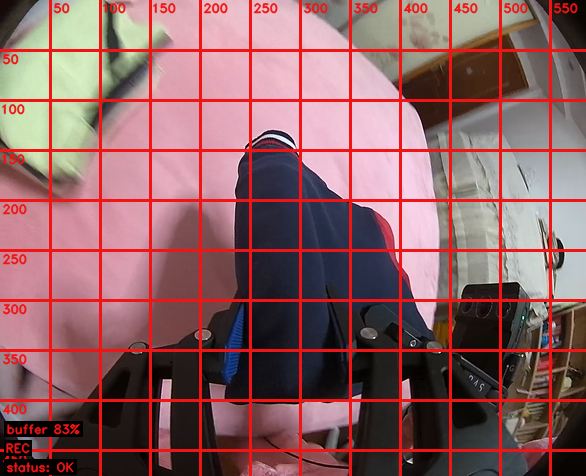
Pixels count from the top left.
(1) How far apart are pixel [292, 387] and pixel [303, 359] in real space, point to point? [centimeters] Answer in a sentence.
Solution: I get 1.3 centimetres.
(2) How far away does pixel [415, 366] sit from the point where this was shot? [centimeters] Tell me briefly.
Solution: Close to 6.2 centimetres.
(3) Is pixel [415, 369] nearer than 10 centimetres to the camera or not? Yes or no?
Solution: Yes
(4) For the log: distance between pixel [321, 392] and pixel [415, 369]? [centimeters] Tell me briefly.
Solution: ~4.0 centimetres
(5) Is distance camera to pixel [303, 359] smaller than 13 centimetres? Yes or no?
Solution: Yes
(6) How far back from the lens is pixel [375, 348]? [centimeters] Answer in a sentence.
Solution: I'd say 6.6 centimetres.
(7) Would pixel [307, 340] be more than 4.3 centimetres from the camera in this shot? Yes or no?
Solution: Yes
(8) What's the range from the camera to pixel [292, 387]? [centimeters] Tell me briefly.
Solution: Roughly 7.4 centimetres from the viewpoint.
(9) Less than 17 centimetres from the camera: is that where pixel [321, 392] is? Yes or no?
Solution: Yes
